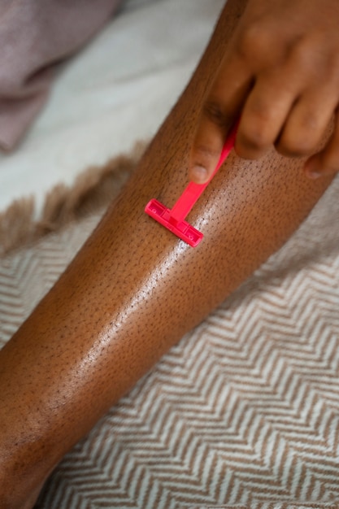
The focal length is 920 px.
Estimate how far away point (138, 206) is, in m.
0.593
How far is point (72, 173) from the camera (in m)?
0.728
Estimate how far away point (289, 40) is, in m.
0.433
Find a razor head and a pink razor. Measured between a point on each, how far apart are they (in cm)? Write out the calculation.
Razor head: pixel (173, 223), depth ≈ 57.9 cm
Pink razor: pixel (187, 203), depth ≈ 56.3 cm
Offset in the image plane ≈ 1.4 cm
Depth offset = 57.9 − 56.3 = 1.6 cm
Total distance = √(offset in the image plane² + depth offset²) = √(1.4² + 1.6²) = 2.1 cm
